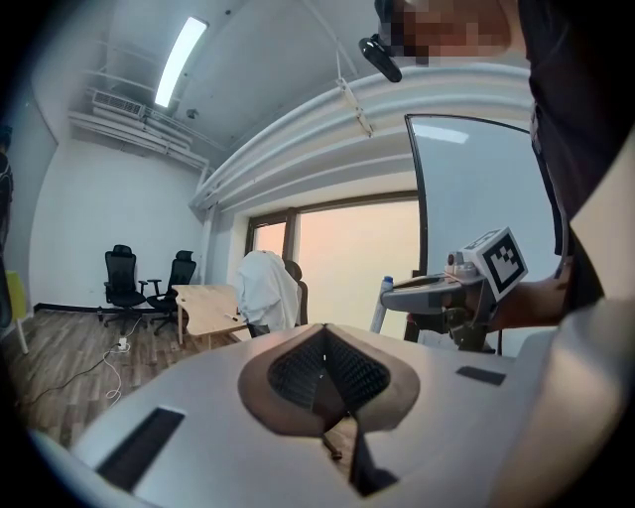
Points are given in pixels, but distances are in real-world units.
pixel (360, 220) distance from pixel (372, 125):
769 mm.
pixel (360, 220) z-depth:
1317 mm.
real distance pixel (213, 314) to pixel (360, 156):
1562 mm.
distance from camera to pixel (300, 189):
1334 mm.
depth at pixel (213, 314):
858 mm.
pixel (397, 331) camera distance:
1025 mm.
distance from pixel (397, 331) to pixel (300, 189):
1491 mm.
pixel (360, 156) depth from viewpoint:
1012 mm.
